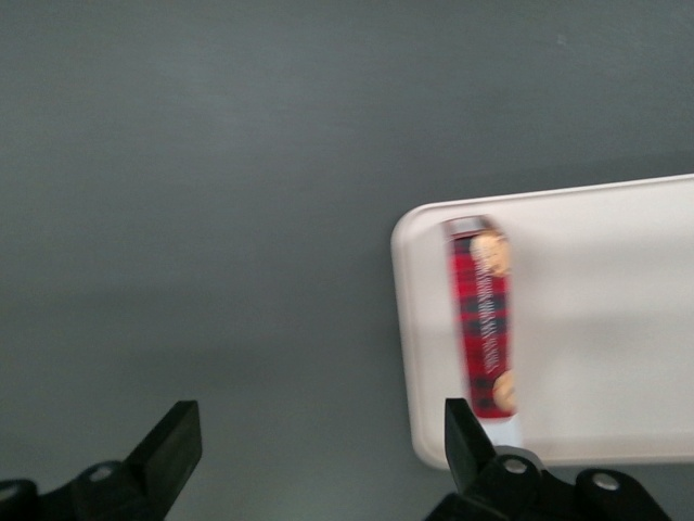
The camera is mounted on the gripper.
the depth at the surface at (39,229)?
~405 mm
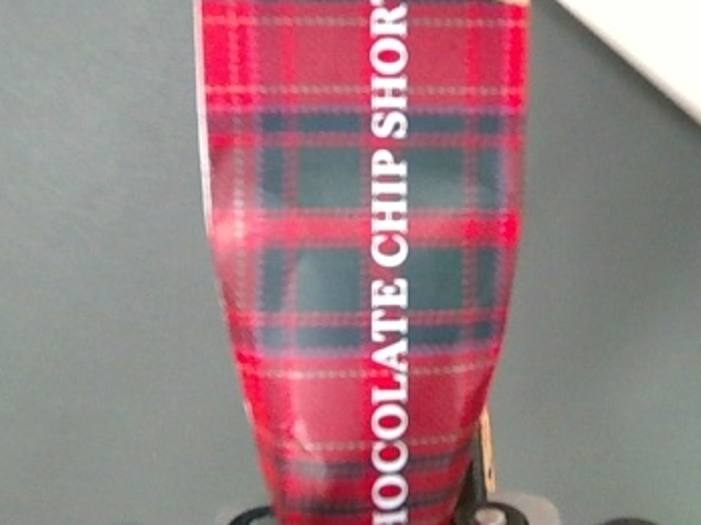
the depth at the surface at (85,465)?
~520 mm
